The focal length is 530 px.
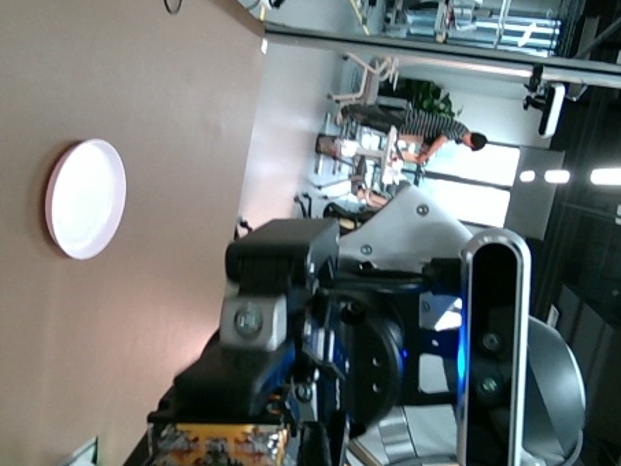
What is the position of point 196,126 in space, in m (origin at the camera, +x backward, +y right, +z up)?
(-1.145, -0.248, 0.230)

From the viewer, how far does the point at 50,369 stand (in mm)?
811

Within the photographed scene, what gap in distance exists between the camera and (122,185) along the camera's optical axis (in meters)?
0.892

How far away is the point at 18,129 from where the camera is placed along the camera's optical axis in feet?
2.157

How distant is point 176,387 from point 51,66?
688mm

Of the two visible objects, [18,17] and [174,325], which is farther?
[174,325]

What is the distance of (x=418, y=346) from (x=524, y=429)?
0.159m

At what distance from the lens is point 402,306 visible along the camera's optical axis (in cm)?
24.4

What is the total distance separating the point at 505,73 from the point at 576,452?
1.129 m

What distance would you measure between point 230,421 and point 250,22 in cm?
135.2

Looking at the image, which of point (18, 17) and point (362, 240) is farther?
point (18, 17)

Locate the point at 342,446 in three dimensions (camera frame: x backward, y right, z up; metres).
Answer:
(-0.212, 0.012, -0.086)

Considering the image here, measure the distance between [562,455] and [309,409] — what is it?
0.769 ft

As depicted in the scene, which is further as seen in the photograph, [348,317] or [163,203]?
[163,203]

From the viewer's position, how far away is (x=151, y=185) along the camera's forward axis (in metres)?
1.006

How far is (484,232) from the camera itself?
8.72 inches

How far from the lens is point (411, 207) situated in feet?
0.979

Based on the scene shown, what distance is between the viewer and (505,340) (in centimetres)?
22.0

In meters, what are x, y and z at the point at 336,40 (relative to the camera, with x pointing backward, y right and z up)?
(-1.387, 0.064, 0.493)

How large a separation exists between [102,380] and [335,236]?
34.75 inches

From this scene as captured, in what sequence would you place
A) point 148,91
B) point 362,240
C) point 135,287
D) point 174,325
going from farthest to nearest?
point 174,325, point 135,287, point 148,91, point 362,240

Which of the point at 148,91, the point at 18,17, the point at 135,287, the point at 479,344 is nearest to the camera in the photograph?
the point at 479,344

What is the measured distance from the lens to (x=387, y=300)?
25.8cm
